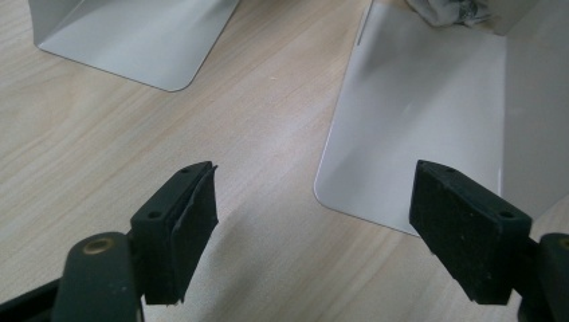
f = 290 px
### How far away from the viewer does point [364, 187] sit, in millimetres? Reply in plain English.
Point [364, 187] is at a depth of 135 millimetres.

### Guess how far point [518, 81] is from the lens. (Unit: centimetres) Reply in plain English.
Relative to the camera, point [518, 81] sits at a depth of 15.2 centimetres.

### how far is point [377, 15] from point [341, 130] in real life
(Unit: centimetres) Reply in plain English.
The distance from point [341, 130] to point [377, 15] is 8.8 centimetres.

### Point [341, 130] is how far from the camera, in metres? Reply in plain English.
The z-distance from the camera to point [341, 130] is 0.146 metres.

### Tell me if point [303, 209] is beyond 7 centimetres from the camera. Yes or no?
yes

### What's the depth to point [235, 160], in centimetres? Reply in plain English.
The camera sees point [235, 160] at a depth of 13.7 centimetres.

